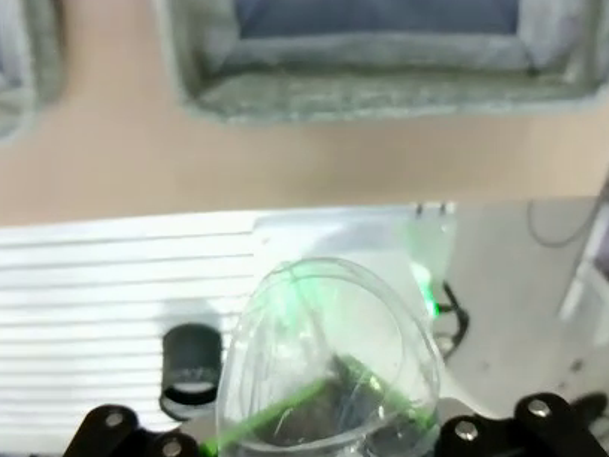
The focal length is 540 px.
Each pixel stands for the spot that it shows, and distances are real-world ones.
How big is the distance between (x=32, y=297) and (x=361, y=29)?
49.9cm

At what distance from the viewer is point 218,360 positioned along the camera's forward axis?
63.9 centimetres

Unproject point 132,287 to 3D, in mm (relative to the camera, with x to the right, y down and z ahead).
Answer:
(-204, 69, 625)

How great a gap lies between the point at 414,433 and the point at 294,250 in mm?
519

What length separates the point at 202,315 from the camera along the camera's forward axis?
66.5 centimetres

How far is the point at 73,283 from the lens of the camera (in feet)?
1.990

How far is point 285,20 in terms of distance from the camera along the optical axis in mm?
340

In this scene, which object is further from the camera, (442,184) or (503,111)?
(442,184)

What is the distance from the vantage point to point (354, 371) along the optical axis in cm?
11.7

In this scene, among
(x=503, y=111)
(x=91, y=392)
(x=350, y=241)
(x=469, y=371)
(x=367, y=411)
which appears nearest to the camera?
(x=367, y=411)

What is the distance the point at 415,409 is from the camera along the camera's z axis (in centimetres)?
11.1

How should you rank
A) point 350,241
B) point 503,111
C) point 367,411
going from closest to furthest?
point 367,411
point 503,111
point 350,241

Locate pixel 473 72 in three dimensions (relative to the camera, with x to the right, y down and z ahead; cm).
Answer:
(11.7, -10.8, 35.7)

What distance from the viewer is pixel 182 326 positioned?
664 mm

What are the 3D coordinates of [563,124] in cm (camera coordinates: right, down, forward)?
(21.8, -8.8, 42.3)

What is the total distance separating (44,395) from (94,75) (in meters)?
0.545

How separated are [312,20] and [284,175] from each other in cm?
12.0

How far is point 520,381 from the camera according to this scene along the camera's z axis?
2.074m

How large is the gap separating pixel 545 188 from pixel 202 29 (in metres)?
0.321

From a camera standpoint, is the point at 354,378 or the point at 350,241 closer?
the point at 354,378

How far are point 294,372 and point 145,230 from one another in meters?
0.501

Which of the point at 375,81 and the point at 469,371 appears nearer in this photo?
the point at 375,81

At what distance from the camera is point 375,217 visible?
616mm
